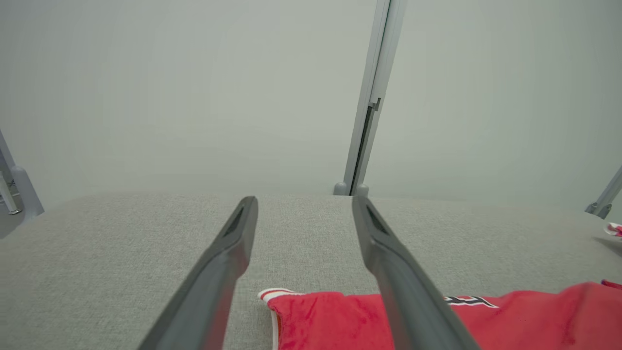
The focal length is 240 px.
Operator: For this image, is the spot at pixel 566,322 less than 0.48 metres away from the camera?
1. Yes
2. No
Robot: 1
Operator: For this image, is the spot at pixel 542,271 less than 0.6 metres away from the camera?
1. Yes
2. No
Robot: 1
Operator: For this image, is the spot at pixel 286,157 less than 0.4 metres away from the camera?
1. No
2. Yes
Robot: 1
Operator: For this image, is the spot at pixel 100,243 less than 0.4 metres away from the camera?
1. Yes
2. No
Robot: 1
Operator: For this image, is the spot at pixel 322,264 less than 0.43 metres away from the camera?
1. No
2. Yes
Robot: 2
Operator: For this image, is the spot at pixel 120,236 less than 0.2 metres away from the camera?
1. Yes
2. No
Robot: 2
